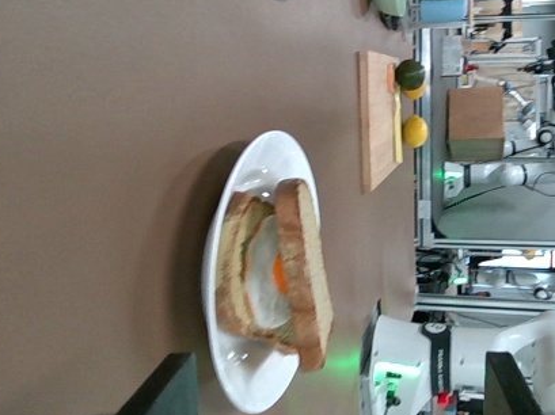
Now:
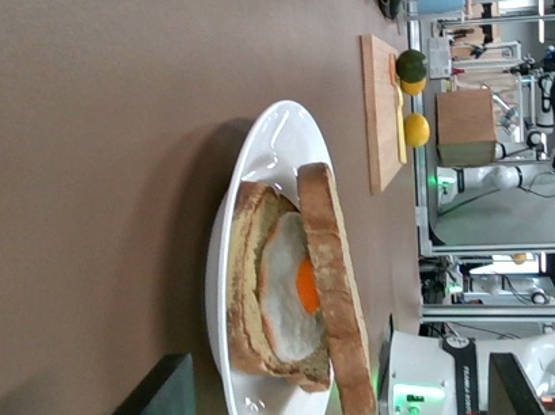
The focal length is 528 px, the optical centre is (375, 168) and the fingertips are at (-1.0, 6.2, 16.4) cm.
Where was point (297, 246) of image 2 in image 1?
[276, 241]
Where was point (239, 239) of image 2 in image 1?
[229, 236]
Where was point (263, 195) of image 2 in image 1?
[250, 203]
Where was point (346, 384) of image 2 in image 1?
[303, 346]
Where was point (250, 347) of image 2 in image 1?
[234, 315]
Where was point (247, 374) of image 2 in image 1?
[231, 336]
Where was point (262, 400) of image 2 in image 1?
[243, 356]
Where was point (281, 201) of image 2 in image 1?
[265, 207]
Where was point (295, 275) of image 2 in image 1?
[272, 264]
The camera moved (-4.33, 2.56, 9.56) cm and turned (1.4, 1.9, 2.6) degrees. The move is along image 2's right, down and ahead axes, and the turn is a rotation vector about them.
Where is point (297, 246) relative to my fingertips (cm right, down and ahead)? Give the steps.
Match in image 1: (276, 241)
Lens distortion: small
Corrected for the turn = (276, 241) rotated by (-1.4, -1.9, -2.6) degrees = (261, 260)
Shift in x = 261 - 297 = -36 px
Pixels from centre = 261 - 375 = -114 px
Depth = (focal length * move right - pixels from centre * move ahead) / shift = (528 * (-4.33) - (-114) * 9.56) / (-36) = (-2286.24 - (-1089.84)) / (-36) = -1196.4 / (-36) = 33.2 cm
Right of the camera = (x - centre x) * depth / focal length = (297 - 375) * 33.2 / 528 = -4.9 cm
Down from the camera = (y - centre y) * depth / focal length = (246 - 168) * 33.2 / 528 = 4.9 cm
Offset = (right, down, depth) - fingertips = (-4.9, 4.9, 33.2) - (-1.0, 6.2, 16.4) = (-3.9, -1.3, 16.8) cm
Is that point where the fingertips would close? no
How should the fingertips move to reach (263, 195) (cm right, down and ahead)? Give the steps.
Match in image 1: (250, 203)
Lens distortion: small
Corrected for the turn = (250, 203) rotated by (-1.4, -1.9, -2.6) degrees = (233, 222)
Shift in x = 233 - 263 = -30 px
Pixels from centre = 233 - 375 = -142 px
Depth = (focal length * move right - pixels from centre * move ahead) / shift = (528 * (-4.33) - (-142) * 9.56) / (-30) = (-2286.24 - (-1357.52)) / (-30) = -928.72 / (-30) = 31.0 cm
Right of the camera = (x - centre x) * depth / focal length = (263 - 375) * 31.0 / 528 = -6.6 cm
Down from the camera = (y - centre y) * depth / focal length = (195 - 168) * 31.0 / 528 = 1.6 cm
Offset = (right, down, depth) - fingertips = (-6.6, 1.6, 31.0) - (-1.0, 6.2, 16.4) = (-5.6, -4.6, 14.6) cm
Is that point where the fingertips would close? no
